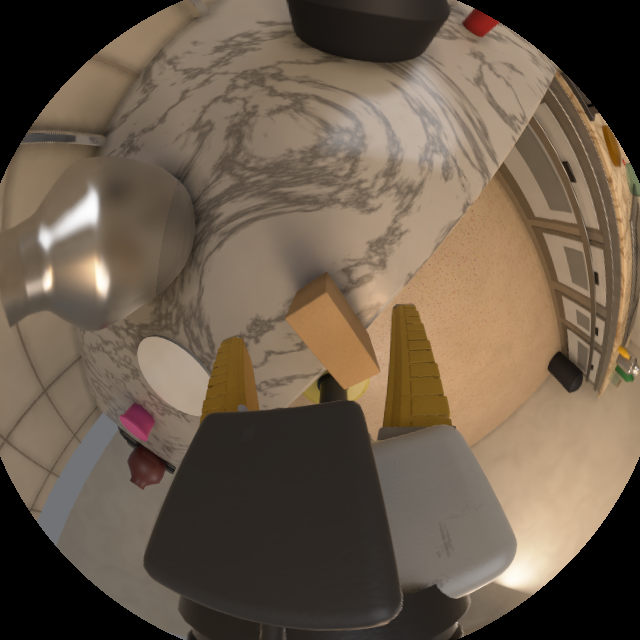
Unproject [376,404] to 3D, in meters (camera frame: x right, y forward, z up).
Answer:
(0.490, 1.675, -0.733)

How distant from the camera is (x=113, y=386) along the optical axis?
0.497 metres

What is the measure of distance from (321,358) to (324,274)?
0.119 metres

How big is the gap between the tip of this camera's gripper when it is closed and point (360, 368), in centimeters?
11.4

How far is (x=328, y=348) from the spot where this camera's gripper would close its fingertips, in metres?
0.080

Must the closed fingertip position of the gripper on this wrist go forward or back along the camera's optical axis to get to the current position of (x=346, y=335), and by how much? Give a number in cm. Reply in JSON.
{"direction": "forward", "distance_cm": 6.8}

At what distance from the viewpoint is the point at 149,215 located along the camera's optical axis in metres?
0.154

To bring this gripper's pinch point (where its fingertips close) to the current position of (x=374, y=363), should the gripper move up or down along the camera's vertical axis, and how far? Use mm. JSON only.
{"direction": "down", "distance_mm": 42}

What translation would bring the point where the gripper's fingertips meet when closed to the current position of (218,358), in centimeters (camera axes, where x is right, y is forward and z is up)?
(-6.7, -4.1, -1.3)

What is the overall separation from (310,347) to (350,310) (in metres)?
0.090

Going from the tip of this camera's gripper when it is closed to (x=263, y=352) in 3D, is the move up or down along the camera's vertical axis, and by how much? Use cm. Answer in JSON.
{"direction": "down", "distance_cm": 4.7}

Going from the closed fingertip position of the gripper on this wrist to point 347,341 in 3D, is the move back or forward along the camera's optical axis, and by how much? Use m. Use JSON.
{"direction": "forward", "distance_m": 0.071}

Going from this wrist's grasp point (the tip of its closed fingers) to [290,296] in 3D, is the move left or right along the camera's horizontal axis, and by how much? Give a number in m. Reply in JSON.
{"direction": "left", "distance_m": 0.045}

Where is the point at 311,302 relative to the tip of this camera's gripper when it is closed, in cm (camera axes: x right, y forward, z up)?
(-0.8, 5.2, 3.1)

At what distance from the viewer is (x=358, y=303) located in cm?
32.6

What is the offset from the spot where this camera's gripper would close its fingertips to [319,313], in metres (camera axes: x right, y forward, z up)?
(0.001, 0.057, 0.020)

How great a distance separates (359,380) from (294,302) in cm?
13.3

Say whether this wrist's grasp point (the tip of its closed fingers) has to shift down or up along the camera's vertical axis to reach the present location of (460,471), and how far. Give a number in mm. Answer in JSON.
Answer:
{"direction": "down", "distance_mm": 20}

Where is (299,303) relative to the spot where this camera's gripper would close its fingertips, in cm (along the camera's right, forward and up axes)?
(-2.3, 7.5, 3.2)

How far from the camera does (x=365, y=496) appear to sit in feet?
0.056
